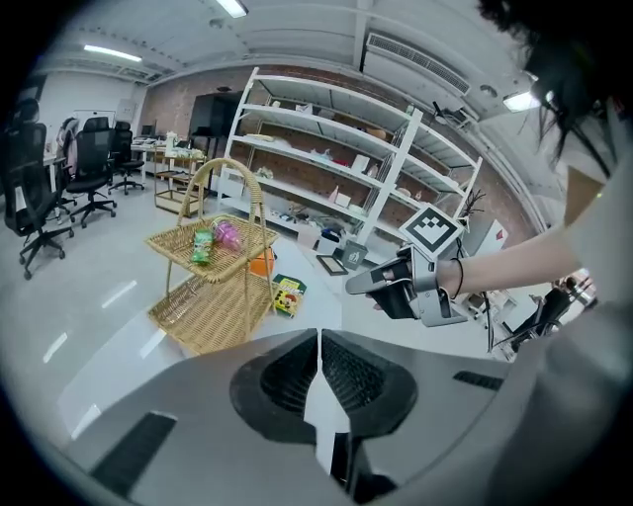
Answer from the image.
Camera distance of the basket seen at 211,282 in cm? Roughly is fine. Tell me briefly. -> Close to 14 cm.
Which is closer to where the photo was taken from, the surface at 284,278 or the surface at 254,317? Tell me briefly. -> The surface at 254,317, I think.
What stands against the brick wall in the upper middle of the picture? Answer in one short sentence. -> It is a large white shelving unit with various items on it.
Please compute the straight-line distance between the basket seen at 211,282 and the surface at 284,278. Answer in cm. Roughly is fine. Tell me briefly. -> ~39 cm
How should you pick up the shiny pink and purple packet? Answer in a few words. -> Pinch it gently, without crushing it.
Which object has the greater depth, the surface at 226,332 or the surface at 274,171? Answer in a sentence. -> I'd go with the surface at 274,171.
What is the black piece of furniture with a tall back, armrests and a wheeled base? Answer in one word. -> Chair
